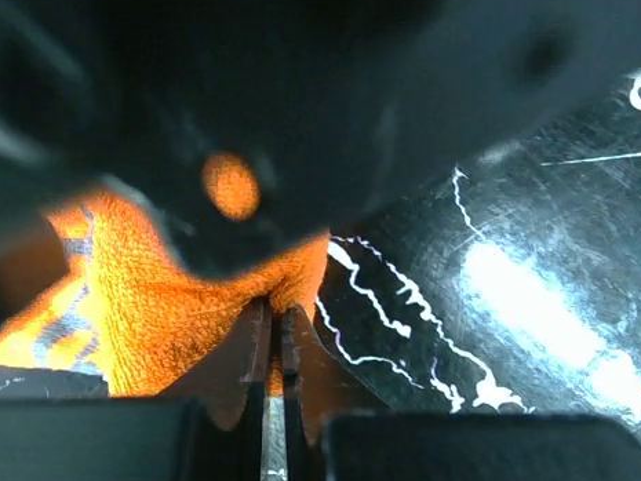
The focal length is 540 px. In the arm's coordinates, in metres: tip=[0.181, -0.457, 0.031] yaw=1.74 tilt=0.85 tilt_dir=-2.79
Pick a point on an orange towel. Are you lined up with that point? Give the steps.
Orange towel: pixel (133, 320)
Spot straight below the gripper: (279, 318)
Offset right in the picture ≈ -0.028 m
Offset up in the picture ≈ 0.004 m
Picture right, in the arm's axes = (cos(yaw), sin(yaw)) = (cos(1.74), sin(1.74)) = (-0.168, 0.986)
Picture up, in the arm's axes = (-sin(yaw), cos(yaw)) = (-0.986, -0.168)
Move = offset right × picture right + offset up × picture up = -0.028 × (-0.168, 0.986) + 0.004 × (-0.986, -0.168) = (0.001, -0.028) m
New position = tip + move = (0.181, -0.457) + (0.001, -0.028) = (0.182, -0.485) m
Length of the move = √(0.001² + (-0.028)²) = 0.028 m
Lined up (within 0.02 m)? 0.028 ≥ 0.02, so no
